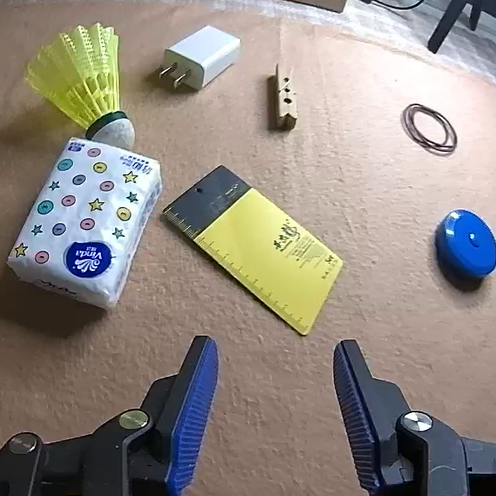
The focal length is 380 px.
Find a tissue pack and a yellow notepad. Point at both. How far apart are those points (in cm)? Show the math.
Tissue pack: pixel (85, 221), depth ~ 15.6 cm
Yellow notepad: pixel (268, 252), depth ~ 20.4 cm
Offset across the image ~ 8.3 cm
Depth offset = 20.4 - 15.6 = 4.8 cm
Total distance = sqrt(offset across the image**2 + depth offset**2) = sqrt(8.3**2 + 4.8**2) = 9.6 cm
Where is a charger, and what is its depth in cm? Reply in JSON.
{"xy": [199, 60], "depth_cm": 22.8}
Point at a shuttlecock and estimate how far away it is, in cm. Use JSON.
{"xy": [85, 79], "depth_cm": 18.0}
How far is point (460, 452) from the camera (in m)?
0.064
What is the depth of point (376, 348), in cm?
19.7
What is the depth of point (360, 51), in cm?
32.2
